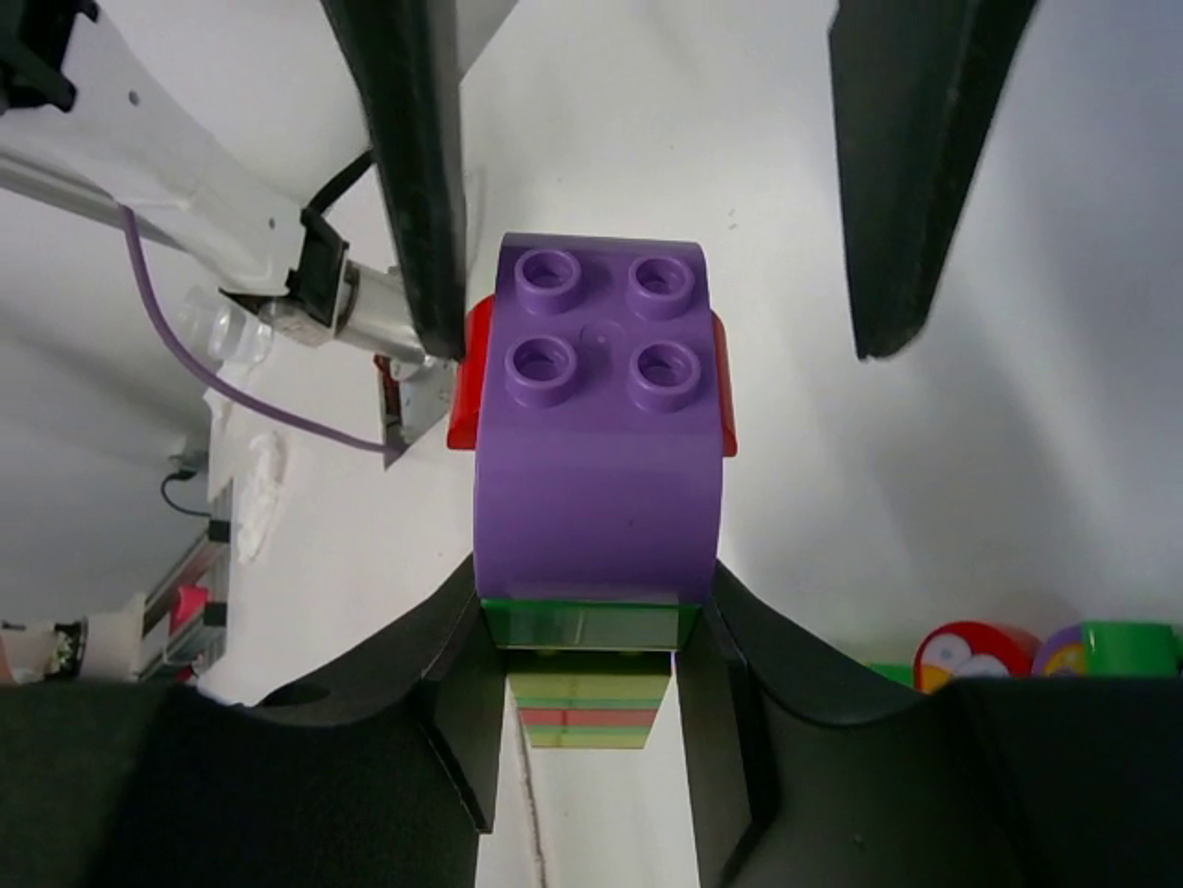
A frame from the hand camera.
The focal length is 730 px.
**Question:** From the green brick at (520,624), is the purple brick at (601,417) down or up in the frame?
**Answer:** up

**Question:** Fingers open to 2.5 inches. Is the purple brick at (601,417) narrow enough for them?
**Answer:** yes

